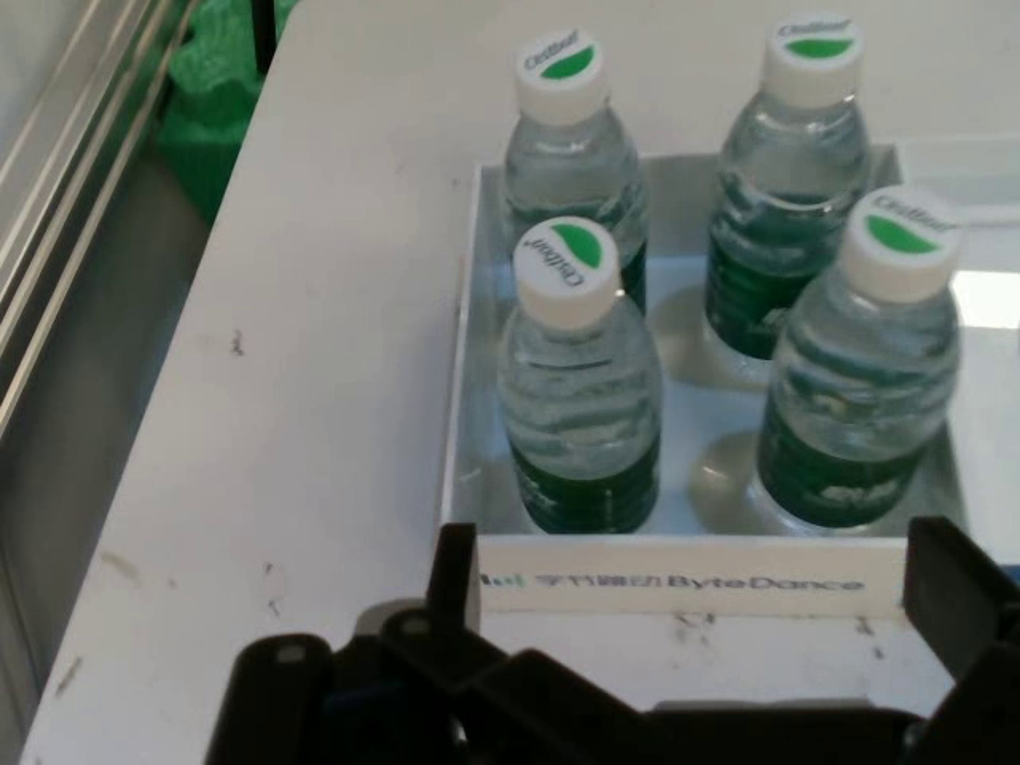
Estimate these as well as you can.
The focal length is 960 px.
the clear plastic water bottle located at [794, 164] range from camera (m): 0.347
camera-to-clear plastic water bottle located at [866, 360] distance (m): 0.305
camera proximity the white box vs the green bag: white box
